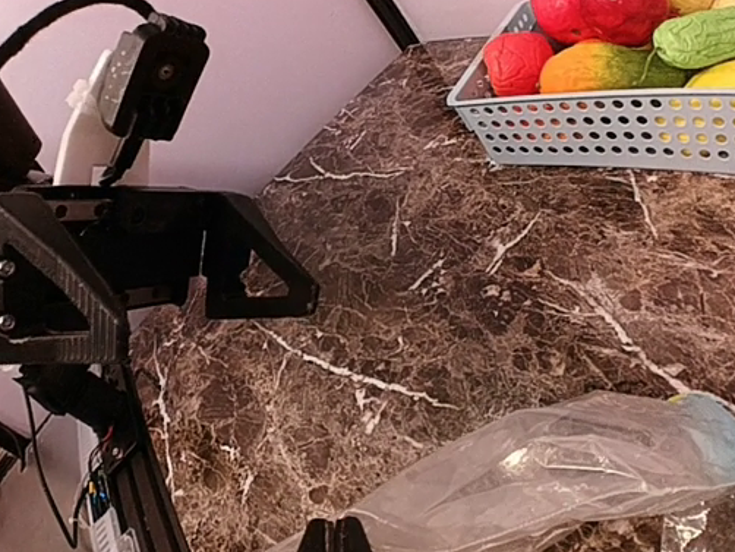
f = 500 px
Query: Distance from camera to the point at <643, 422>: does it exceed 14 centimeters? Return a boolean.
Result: true
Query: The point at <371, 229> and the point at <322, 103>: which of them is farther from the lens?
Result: the point at <322, 103>
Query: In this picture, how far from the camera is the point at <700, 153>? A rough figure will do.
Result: ~31 centimeters
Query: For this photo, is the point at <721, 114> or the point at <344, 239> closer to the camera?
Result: the point at <721, 114>
